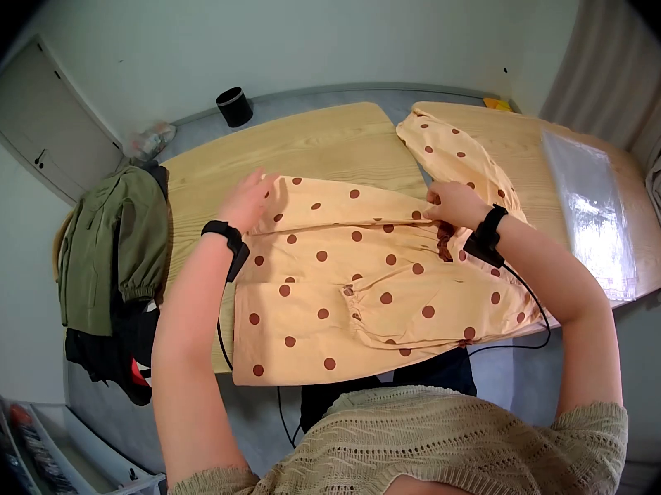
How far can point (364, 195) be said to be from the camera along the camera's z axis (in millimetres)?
447

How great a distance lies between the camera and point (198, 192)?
0.549 meters

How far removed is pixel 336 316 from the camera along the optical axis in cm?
38.0

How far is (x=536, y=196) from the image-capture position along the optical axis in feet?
1.350

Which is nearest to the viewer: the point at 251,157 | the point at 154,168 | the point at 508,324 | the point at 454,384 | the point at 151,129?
the point at 508,324

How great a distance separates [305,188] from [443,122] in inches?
13.87

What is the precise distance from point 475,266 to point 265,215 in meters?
0.389

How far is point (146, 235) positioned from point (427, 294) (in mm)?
552

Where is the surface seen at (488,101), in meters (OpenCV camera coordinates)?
(1.283, -1.219, 1.531)

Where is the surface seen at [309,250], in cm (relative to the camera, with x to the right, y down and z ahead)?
(-3.6, 0.5, 42.8)

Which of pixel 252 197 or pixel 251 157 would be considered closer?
pixel 252 197

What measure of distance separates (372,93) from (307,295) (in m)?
1.857

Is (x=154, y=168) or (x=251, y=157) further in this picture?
(x=154, y=168)

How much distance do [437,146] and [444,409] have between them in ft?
1.542

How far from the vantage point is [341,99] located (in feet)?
5.978

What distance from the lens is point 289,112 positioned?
1.808 m

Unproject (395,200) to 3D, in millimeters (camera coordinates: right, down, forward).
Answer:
(116, -85, 439)

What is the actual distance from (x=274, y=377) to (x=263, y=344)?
56 mm

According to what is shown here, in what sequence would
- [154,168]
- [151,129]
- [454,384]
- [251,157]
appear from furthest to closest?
[151,129] > [154,168] > [251,157] > [454,384]

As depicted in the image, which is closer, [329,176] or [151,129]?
[329,176]

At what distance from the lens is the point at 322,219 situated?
437 mm

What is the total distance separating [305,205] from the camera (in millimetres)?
460

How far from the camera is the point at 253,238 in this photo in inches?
18.15
